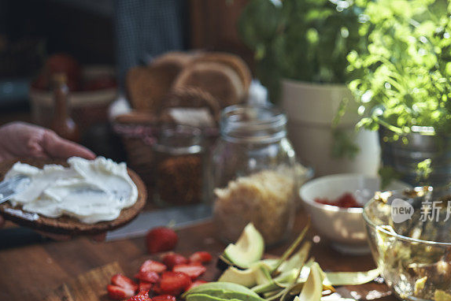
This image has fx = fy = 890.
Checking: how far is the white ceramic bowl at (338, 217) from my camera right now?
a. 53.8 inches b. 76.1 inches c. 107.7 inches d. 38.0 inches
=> d.
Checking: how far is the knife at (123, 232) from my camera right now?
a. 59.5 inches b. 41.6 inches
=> b.
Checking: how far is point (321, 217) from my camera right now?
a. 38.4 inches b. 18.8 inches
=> a.
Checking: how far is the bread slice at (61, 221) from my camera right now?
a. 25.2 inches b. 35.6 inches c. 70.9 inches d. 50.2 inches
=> b.
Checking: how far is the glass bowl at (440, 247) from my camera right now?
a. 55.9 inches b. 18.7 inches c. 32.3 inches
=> c.
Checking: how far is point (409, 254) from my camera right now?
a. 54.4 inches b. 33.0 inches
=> b.
